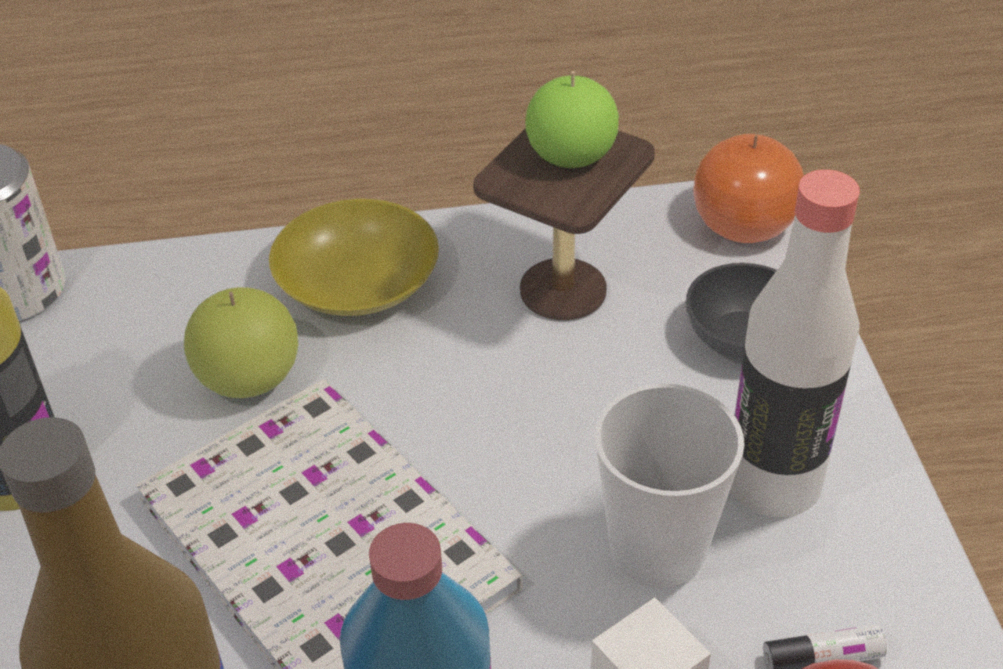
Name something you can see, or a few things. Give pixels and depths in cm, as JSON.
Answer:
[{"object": "cup", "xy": [668, 458], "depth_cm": 80.0}, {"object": "book", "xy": [308, 523], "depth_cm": 81.1}]

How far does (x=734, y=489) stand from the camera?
83.4 centimetres

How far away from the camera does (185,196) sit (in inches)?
82.40

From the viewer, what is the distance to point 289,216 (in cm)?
205.3

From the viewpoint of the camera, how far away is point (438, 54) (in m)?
2.362

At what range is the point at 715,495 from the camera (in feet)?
2.383

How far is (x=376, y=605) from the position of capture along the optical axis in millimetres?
575

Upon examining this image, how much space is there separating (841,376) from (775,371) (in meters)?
0.039

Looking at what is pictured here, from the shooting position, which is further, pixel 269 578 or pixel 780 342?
pixel 269 578

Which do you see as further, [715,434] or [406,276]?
[406,276]

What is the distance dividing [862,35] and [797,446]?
176.4 centimetres

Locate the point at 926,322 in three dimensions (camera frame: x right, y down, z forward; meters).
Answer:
(0.584, -0.017, 1.862)

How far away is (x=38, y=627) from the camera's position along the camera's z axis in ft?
1.731

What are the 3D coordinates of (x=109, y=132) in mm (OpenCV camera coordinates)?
(-642, -330, 2216)

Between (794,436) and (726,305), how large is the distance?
19.4cm

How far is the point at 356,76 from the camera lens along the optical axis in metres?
2.319

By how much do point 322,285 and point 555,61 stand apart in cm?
144.5

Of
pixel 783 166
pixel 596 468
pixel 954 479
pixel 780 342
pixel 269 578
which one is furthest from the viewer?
pixel 954 479
